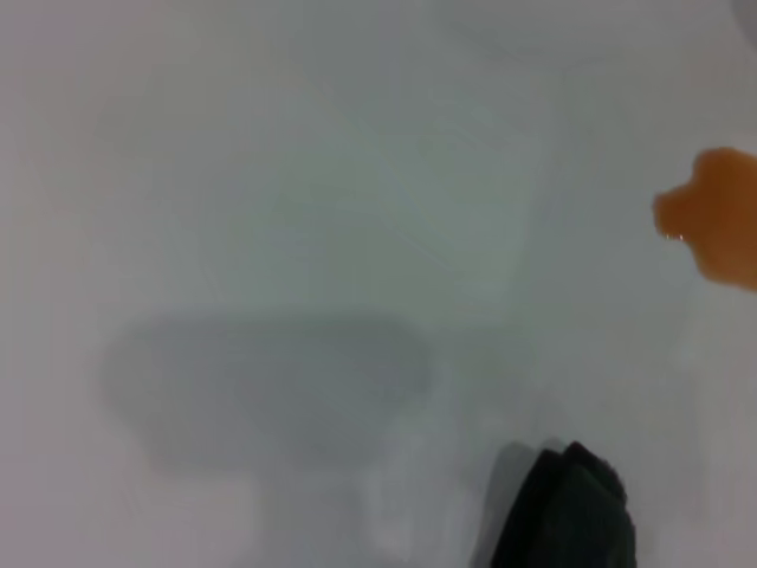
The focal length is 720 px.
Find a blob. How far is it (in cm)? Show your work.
Location: (722, 231)
Endpoints: (704, 150), (704, 276)
Size in the image = 276 − 150 = 126 px
Real size ≈ 4.8 cm
Depth = focal length × real size / size in the image = 720 × 4.8 / 126 = 27.4 cm
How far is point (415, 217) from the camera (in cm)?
25.6
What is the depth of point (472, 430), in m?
0.235
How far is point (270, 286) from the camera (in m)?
0.248
